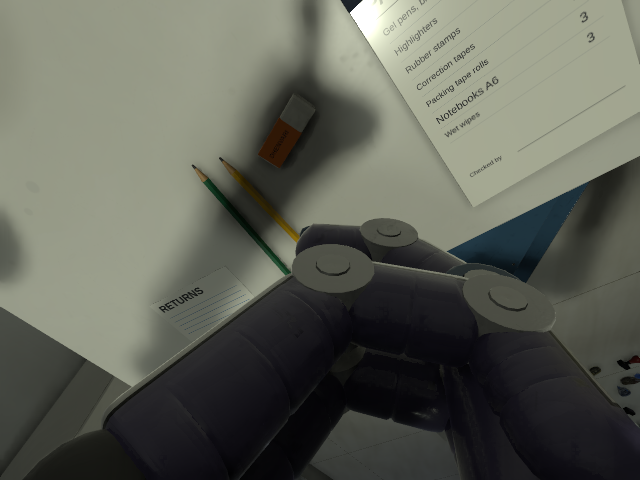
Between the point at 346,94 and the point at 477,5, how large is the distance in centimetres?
10.7

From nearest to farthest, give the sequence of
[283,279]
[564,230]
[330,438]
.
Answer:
1. [283,279]
2. [564,230]
3. [330,438]

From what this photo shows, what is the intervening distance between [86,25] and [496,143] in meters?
0.342

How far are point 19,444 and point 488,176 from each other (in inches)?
63.02

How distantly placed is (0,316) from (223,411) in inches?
66.90

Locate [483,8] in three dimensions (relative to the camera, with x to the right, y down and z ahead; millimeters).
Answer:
(114, -162, 234)

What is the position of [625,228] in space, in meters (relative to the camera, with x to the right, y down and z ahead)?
(1.052, -0.040, 1.149)

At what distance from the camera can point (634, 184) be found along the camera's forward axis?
1062mm

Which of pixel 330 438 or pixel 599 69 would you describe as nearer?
pixel 599 69

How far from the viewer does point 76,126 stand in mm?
301

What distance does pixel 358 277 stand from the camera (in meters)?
0.067

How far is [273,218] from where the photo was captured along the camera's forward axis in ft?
1.102

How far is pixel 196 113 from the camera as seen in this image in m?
0.290

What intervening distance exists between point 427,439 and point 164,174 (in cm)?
219.9

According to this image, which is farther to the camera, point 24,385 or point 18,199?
point 24,385

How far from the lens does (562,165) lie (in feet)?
0.988

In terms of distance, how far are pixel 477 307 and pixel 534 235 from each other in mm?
970

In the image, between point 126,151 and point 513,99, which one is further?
point 126,151

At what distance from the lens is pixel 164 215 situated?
0.348 meters

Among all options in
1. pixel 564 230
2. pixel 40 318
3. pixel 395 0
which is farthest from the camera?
pixel 564 230

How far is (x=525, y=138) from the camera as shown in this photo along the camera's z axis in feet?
0.921

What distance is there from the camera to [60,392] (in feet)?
4.200

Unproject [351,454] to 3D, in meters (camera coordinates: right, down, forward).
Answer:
(0.198, 1.350, 2.101)
